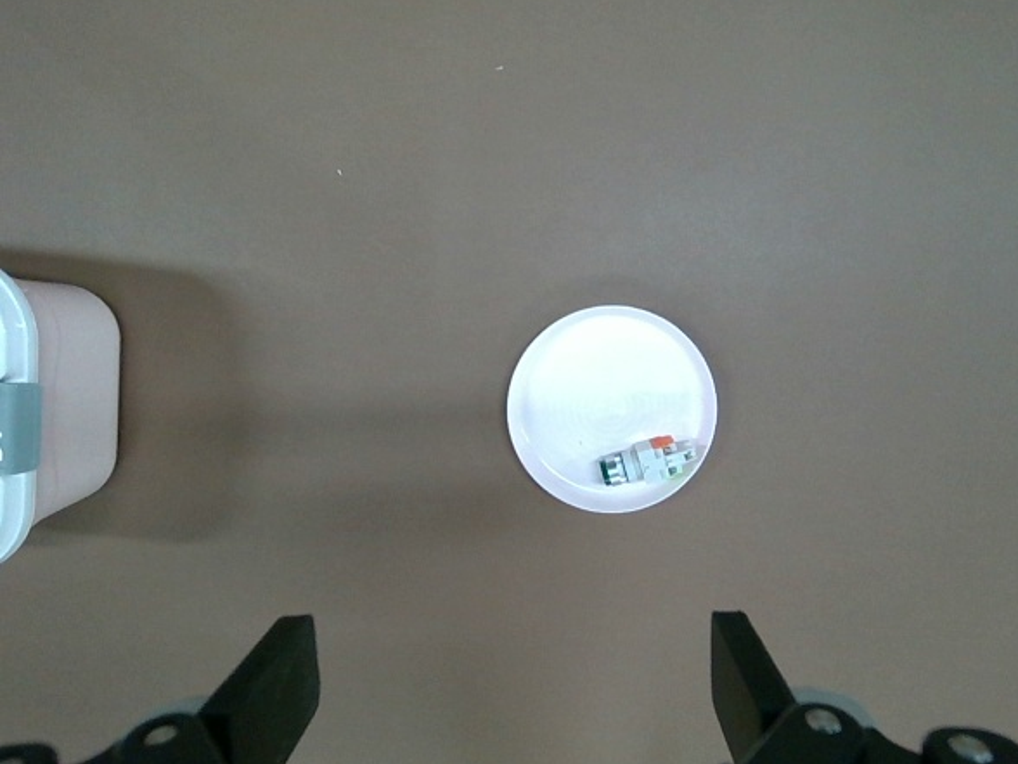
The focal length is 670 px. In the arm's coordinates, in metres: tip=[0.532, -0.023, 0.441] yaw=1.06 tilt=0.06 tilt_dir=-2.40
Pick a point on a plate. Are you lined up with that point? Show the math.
Plate: pixel (610, 380)
Spot straight below the gripper: (569, 400)
Offset right in the image ≈ 0.037 m
Offset up in the image ≈ 0.018 m
Image right, in the arm's axes = (cos(yaw), sin(yaw)) = (cos(1.06), sin(1.06)) = (0.489, 0.872)
Image up, in the arm's axes = (-sin(yaw), cos(yaw)) = (-0.872, 0.489)
Move = offset right × image right + offset up × image up = 0.037 × (0.489, 0.872) + 0.018 × (-0.872, 0.489) = (0.002, 0.041) m
Goal = tip + move = (0.532, -0.023) + (0.002, 0.041) = (0.534, 0.018) m
Distance to move = √(0.002² + 0.041²) = 0.041 m
Lined up (within 0.02 m)? 0.041 ≥ 0.02, so no
